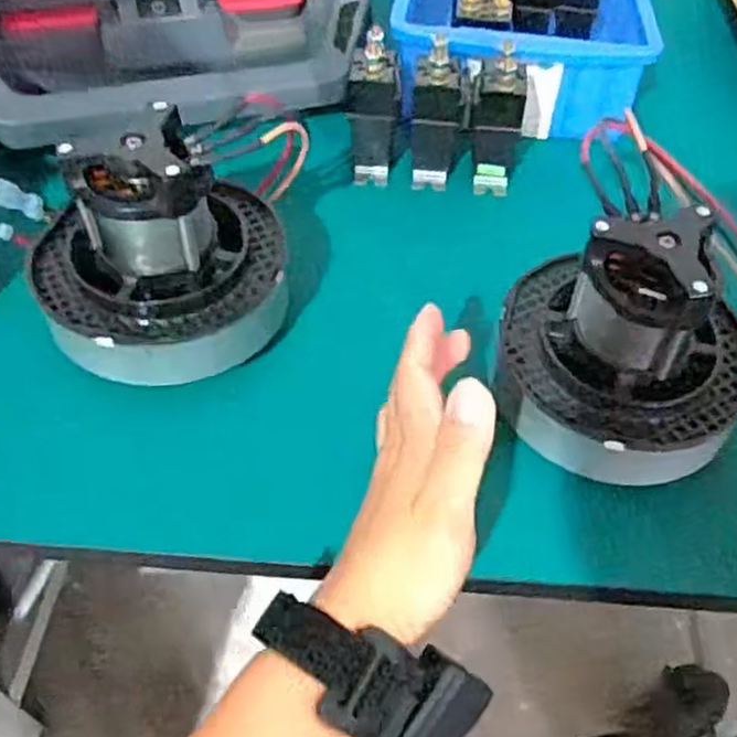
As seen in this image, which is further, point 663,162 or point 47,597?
point 47,597

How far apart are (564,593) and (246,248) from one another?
0.241m

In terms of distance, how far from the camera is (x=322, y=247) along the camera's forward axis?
1.671 ft

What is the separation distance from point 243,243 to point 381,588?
213mm

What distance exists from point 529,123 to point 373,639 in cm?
40.3

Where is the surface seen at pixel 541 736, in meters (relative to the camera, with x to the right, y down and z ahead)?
(0.250, 0.531, 1.119)

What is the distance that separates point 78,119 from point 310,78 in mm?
150

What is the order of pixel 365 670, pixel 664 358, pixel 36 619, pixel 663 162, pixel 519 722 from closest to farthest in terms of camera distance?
pixel 365 670
pixel 664 358
pixel 663 162
pixel 36 619
pixel 519 722

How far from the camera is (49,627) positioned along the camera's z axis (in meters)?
1.005

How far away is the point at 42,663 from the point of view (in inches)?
39.24

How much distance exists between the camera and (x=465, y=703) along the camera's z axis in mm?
320

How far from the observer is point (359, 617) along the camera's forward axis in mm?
288

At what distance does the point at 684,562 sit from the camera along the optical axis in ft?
1.295

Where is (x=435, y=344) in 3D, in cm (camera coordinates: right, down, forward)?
(3.0, -1.0, 34.9)

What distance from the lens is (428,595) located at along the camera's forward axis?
284mm

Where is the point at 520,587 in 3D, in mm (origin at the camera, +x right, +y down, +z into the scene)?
(74, 107, 380)

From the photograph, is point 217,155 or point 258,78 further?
point 258,78

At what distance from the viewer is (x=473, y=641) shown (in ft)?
3.808

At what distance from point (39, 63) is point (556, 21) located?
367mm

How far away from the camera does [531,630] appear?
3.789 feet

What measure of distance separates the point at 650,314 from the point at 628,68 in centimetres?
26.5

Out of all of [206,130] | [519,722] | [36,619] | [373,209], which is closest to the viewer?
[206,130]

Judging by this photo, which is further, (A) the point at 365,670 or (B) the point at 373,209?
(B) the point at 373,209
